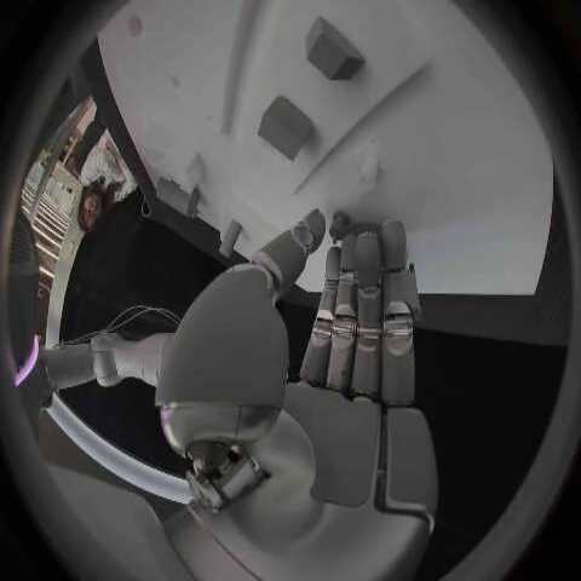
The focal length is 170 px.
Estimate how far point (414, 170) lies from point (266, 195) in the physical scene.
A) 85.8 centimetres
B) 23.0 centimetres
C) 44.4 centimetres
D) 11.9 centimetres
D)
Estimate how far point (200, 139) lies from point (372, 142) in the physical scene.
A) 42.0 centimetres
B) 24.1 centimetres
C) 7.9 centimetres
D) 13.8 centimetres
D)
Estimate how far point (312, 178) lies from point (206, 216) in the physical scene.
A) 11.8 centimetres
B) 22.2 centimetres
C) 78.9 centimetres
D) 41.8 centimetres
B)
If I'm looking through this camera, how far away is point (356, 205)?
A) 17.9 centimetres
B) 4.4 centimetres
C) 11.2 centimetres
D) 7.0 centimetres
C)
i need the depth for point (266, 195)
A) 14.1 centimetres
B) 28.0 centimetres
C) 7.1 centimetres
A)
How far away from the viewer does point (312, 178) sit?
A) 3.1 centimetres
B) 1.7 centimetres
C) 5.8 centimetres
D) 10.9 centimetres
D)
